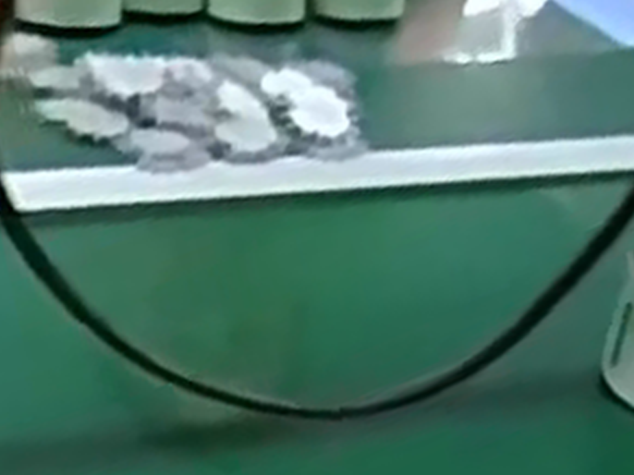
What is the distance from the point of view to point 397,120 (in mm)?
1503

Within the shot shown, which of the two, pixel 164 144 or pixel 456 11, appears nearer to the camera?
pixel 164 144

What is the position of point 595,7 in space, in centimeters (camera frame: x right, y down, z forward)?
(20.3, -16.8, 120.2)

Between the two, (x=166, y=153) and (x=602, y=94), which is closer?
(x=166, y=153)

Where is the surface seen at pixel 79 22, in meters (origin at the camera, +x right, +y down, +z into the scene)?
(-0.153, -0.139, 1.108)

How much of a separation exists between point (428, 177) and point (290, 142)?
78mm

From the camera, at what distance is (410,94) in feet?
4.863

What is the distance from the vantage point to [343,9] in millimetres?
1133

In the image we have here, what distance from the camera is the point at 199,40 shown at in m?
1.109

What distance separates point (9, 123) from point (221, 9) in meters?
0.224

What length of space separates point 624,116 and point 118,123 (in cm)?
39.8

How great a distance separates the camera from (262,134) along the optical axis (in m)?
0.923

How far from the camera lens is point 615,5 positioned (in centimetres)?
119.9

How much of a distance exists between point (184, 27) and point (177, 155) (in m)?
0.234

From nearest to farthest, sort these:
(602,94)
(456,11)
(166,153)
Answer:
(166,153)
(602,94)
(456,11)

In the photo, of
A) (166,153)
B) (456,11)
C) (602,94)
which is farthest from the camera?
(456,11)

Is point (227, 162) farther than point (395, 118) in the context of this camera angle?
No

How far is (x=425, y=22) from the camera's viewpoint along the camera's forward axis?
4.859ft

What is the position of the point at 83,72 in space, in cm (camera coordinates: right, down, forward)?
(-13.2, -9.3, 97.0)

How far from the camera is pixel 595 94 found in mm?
1184

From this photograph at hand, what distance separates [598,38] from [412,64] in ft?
1.154

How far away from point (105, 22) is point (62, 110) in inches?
6.67

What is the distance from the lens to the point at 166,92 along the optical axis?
0.953 m
